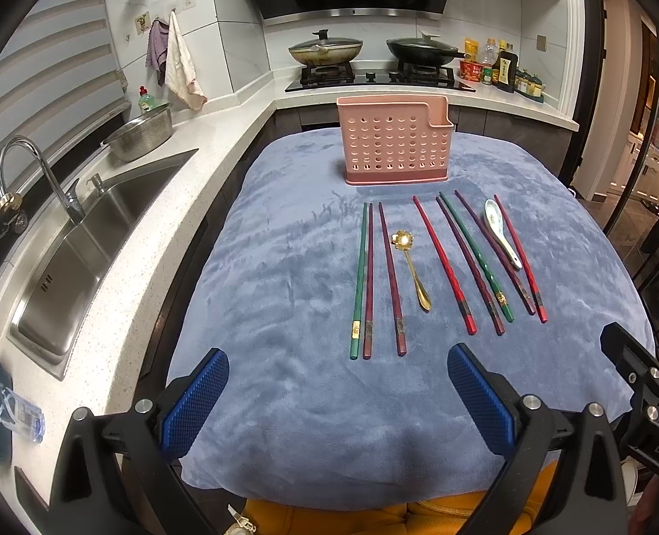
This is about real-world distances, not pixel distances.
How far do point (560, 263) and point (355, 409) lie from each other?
34.0 cm

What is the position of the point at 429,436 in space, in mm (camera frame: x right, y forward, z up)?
(85, 185, -145)

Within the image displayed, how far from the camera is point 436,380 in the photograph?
0.220 m

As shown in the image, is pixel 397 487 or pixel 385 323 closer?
pixel 397 487

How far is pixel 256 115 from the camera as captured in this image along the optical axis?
2.197ft

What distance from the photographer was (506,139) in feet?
2.758

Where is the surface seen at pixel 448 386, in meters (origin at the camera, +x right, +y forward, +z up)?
(0.110, 0.213, -0.111)

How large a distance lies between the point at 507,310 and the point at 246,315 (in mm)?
295

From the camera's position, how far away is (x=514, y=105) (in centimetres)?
71.0

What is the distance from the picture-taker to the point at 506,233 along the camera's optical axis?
32.7cm

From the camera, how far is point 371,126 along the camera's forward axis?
364 mm

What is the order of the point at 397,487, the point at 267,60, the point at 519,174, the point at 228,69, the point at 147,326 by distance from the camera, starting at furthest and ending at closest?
the point at 267,60 → the point at 228,69 → the point at 519,174 → the point at 147,326 → the point at 397,487

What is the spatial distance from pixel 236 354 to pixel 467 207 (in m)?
0.377

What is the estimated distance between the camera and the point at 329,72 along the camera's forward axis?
3.083ft

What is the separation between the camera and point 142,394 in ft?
0.779

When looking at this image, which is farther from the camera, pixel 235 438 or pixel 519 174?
pixel 519 174

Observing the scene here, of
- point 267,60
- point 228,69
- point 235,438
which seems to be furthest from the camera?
point 267,60

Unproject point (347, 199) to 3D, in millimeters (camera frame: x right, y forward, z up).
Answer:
(28, 413, 107)

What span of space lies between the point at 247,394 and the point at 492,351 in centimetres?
25.0

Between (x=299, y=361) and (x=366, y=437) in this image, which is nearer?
(x=366, y=437)

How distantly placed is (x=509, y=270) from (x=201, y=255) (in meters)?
0.454

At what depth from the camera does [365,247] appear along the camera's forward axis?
0.338 meters

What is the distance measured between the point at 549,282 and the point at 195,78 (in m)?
1.115
